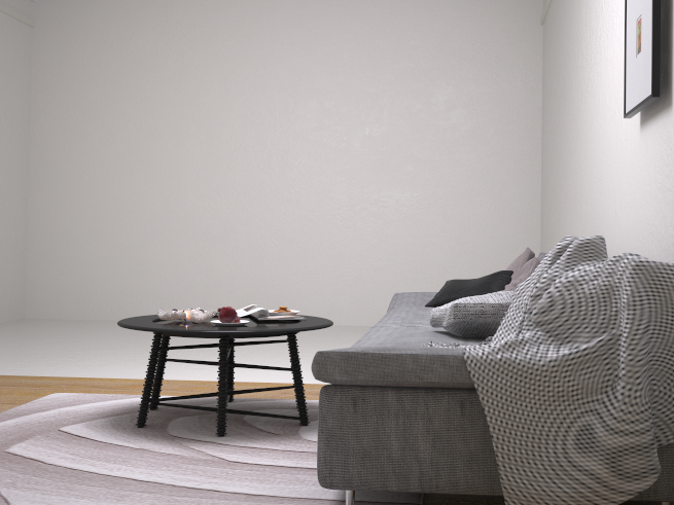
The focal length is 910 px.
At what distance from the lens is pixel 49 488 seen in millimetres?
2952

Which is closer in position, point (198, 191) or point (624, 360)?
point (624, 360)

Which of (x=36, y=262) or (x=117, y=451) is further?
(x=36, y=262)

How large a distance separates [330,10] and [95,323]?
3767mm

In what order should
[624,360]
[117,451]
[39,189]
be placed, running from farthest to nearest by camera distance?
[39,189], [117,451], [624,360]

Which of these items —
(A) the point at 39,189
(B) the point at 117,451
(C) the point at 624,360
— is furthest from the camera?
(A) the point at 39,189

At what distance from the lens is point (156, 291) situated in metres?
9.10

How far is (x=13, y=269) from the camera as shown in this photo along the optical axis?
29.6 feet

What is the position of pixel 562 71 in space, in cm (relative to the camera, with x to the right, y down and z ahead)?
(172, -138, 684)

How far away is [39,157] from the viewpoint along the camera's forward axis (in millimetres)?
9257

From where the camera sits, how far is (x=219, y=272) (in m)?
9.02

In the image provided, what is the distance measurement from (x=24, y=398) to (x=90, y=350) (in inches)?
83.2

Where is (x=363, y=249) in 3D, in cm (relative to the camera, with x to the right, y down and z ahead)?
(26, -3, 882)

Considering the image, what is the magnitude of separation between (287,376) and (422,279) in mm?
3469

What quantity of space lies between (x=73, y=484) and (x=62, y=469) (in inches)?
8.6

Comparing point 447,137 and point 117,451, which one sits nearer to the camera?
point 117,451

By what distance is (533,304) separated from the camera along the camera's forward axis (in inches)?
106

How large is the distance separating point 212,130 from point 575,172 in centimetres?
420

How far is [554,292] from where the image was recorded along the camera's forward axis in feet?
8.52

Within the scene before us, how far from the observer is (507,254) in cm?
864

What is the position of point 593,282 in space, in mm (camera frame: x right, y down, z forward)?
(728, 85, 2559)

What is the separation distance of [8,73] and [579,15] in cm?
558

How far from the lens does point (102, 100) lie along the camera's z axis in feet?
30.1
